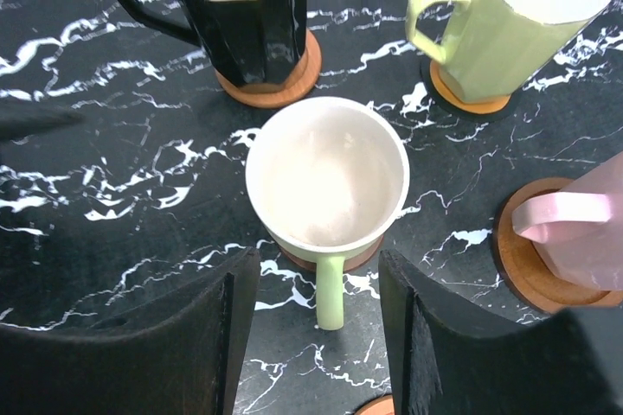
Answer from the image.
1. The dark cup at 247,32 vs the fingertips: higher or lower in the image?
higher
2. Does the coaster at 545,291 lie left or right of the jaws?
right
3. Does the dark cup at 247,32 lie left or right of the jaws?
left
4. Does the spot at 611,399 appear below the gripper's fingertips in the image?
yep
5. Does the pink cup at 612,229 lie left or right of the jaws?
right
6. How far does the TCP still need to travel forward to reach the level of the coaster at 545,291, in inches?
1.9 inches
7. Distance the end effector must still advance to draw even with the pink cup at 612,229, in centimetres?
3.1 centimetres
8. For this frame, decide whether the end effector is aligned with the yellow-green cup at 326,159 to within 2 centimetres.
nope
